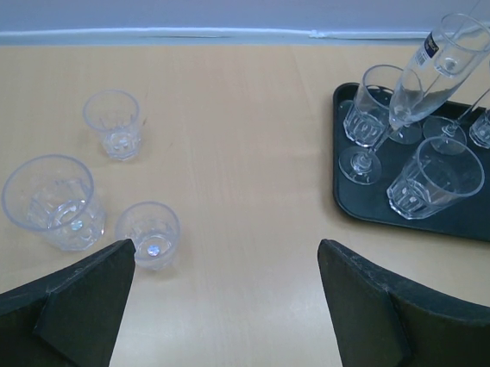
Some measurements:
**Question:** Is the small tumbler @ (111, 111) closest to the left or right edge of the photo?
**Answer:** Left

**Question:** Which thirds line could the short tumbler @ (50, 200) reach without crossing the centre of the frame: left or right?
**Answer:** Left

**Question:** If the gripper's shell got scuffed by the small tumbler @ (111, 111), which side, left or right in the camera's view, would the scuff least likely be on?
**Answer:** Right

